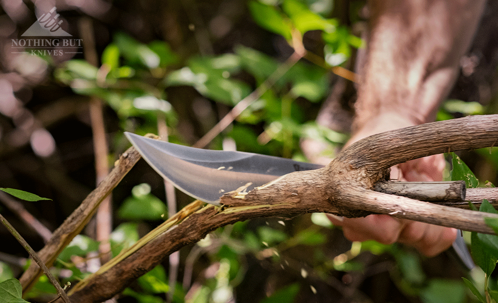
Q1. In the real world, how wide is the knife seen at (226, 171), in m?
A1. Maybe 0.047 m.

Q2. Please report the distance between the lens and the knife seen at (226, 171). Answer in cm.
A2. Approximately 34.4 cm.

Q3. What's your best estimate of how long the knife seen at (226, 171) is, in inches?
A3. Looks like 11.9 in.

